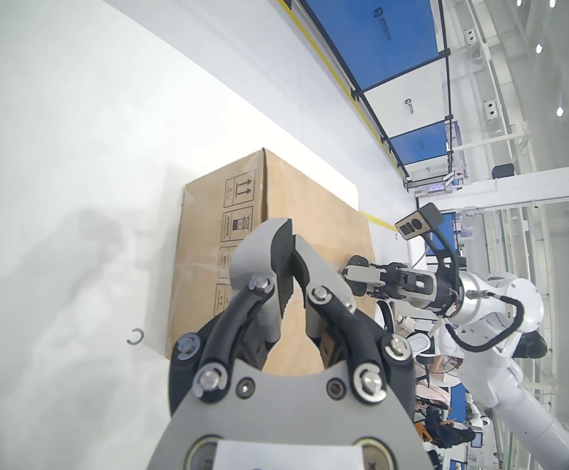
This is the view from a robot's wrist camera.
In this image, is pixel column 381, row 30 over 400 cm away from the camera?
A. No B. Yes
A. No

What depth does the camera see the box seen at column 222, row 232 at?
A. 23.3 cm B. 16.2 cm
A. 23.3 cm

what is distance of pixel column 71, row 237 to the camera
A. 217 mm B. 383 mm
A. 217 mm

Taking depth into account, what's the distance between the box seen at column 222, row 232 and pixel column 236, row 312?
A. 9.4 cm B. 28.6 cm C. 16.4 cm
C. 16.4 cm

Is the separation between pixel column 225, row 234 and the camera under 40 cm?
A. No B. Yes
B. Yes

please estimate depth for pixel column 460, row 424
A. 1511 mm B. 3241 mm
B. 3241 mm

